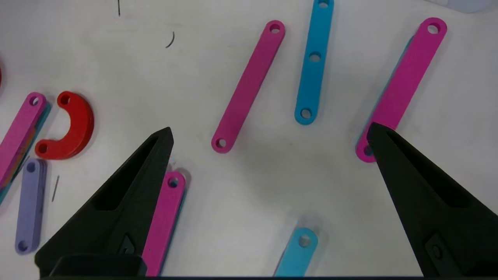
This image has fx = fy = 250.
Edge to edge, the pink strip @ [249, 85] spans 2.0 centimetres.
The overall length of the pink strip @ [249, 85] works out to 12.8 centimetres.
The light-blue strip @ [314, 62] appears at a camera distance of 21.5 centimetres.
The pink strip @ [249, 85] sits 22.0 centimetres from the camera.
